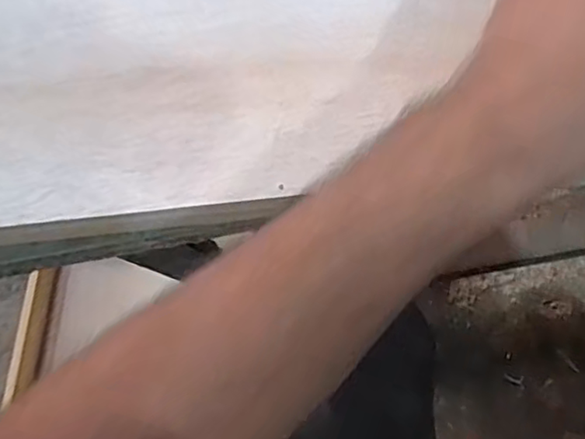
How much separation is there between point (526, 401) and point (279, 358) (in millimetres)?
590

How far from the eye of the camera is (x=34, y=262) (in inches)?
12.93

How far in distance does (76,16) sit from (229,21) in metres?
0.069

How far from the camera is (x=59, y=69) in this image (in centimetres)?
29.6

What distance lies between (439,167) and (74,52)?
0.649 feet

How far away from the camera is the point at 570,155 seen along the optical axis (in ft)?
0.516

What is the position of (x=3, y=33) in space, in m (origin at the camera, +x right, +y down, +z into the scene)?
(-0.123, -0.085, 0.305)

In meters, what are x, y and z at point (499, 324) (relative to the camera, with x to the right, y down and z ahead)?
(0.247, 0.123, 0.704)

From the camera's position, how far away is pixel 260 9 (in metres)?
0.287

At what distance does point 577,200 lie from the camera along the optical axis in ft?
2.335

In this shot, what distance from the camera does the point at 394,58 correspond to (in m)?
0.268

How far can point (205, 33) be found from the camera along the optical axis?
289 millimetres

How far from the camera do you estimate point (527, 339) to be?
0.692 meters

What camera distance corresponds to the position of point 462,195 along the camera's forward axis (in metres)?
0.162

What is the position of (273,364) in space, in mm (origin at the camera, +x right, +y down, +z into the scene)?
(-3, 41, 187)

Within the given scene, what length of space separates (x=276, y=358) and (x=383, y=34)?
6.14 inches
